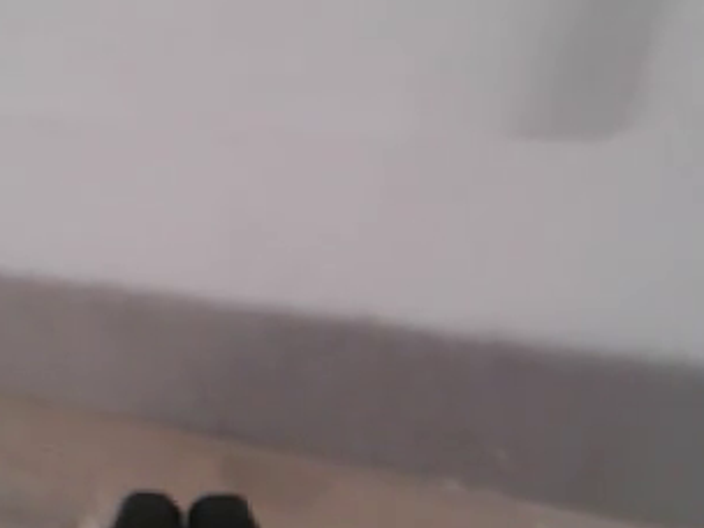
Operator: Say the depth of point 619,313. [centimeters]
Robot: Around 7.5 centimetres.
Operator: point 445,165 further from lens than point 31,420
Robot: No.
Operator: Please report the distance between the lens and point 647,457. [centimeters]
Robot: Around 7.7 centimetres.
